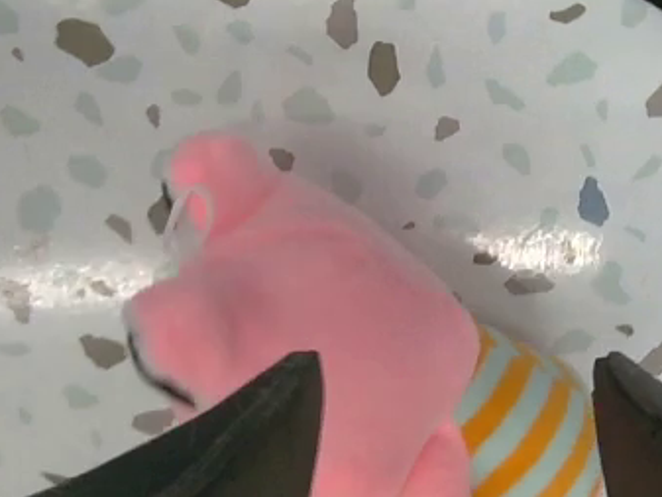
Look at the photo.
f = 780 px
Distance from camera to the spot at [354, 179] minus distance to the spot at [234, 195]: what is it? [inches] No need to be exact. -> 3 inches
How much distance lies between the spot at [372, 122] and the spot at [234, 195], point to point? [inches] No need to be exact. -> 4 inches
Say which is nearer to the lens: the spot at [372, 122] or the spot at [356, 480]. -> the spot at [356, 480]
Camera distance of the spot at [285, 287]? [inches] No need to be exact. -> 9 inches
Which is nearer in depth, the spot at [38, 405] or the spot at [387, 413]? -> the spot at [387, 413]
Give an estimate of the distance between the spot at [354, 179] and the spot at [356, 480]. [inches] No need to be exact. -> 5 inches
